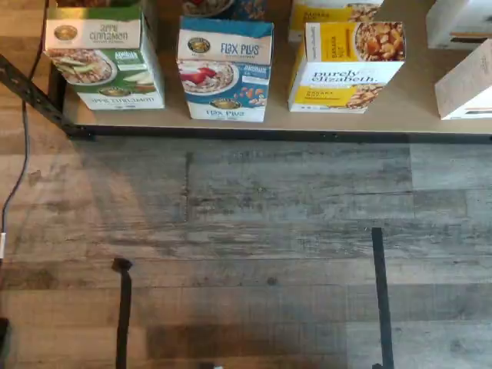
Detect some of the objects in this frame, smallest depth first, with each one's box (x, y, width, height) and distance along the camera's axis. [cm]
green apple cinnamon box: [45, 5, 120, 105], 60.9 cm
blue flax oatmeal box: [177, 17, 97, 105], 61.7 cm
yellow and white box: [288, 22, 118, 91], 62.4 cm
white cardboard box: [435, 39, 57, 81], 72.3 cm
white cardboard box: [427, 0, 65, 50], 74.5 cm

